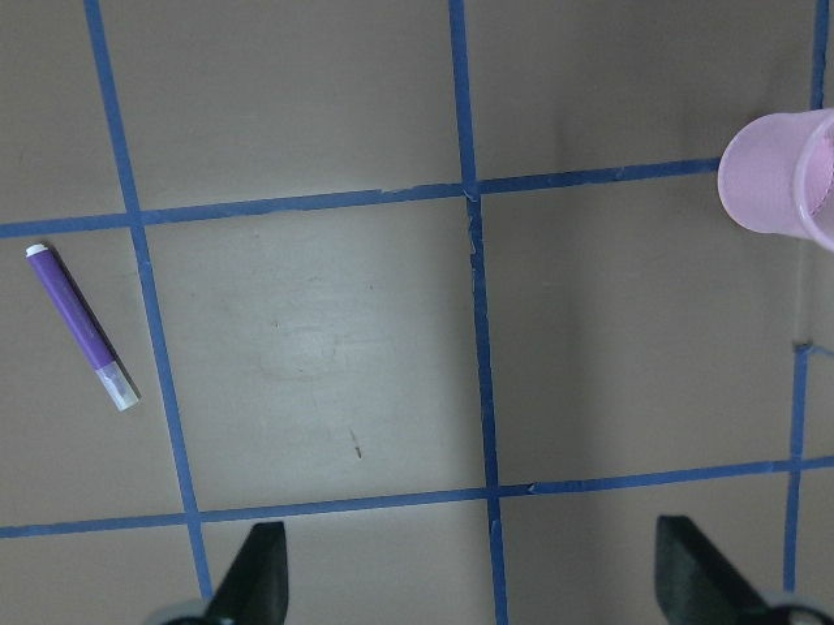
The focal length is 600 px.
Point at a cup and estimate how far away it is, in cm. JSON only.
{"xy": [777, 163], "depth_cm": 35.4}
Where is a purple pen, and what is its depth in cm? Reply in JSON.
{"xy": [54, 279], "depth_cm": 43.0}
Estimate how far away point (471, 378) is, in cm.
46.1
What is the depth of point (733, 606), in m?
0.11
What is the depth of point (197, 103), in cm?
41.4
